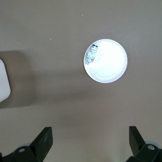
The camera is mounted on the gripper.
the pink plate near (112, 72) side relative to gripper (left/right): Right
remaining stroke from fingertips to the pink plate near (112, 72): 17 inches
